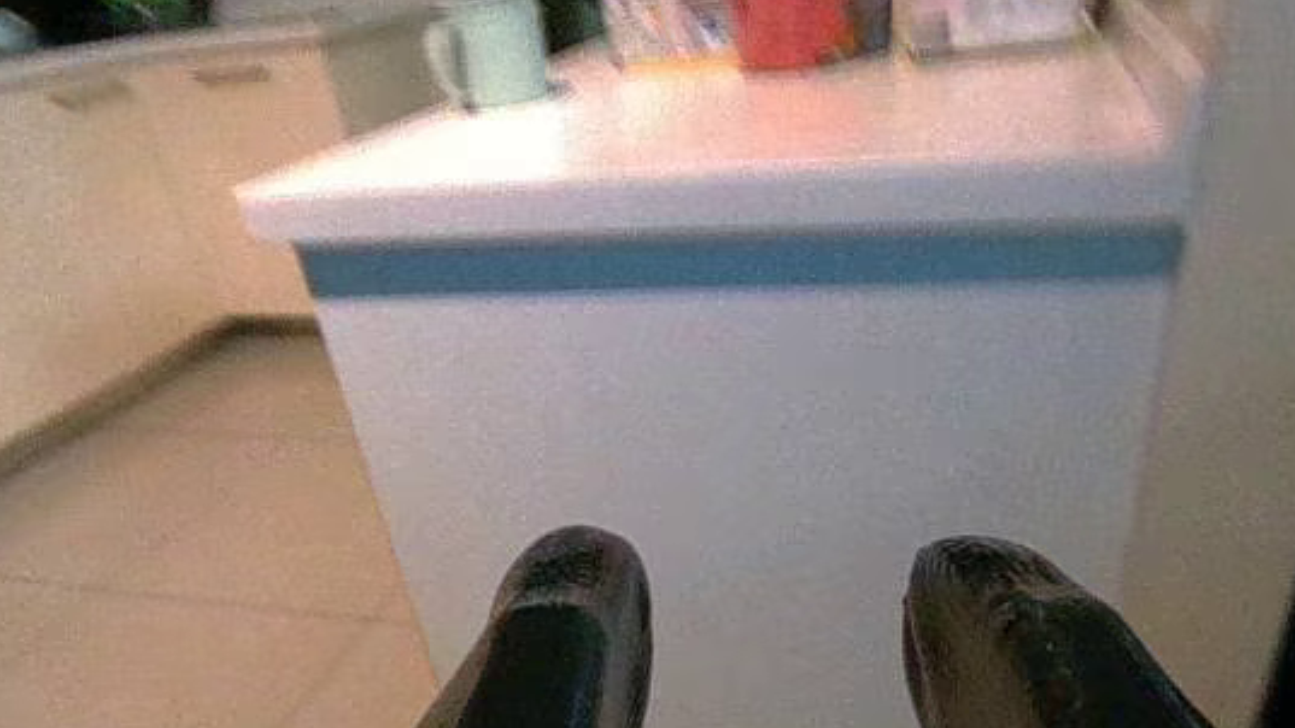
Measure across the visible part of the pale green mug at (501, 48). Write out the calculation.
Real size ≈ 8.8 cm
Opposite edges: (428, 59), (542, 42)
Size in pixels = √((542 - 428)² + (59 - 42)²) = 115 px
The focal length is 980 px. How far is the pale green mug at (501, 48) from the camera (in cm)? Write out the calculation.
Distance = focal length × real size / size in pixels = 980 × 8.8 / 115 = 75.0 cm
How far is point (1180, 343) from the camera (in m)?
0.47
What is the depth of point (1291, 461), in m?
0.49
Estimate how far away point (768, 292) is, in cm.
52.3
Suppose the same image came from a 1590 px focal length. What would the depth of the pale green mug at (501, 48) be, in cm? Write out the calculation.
Distance = focal length × real size / size in pixels = 1590 × 8.8 / 115 = 121.7 cm
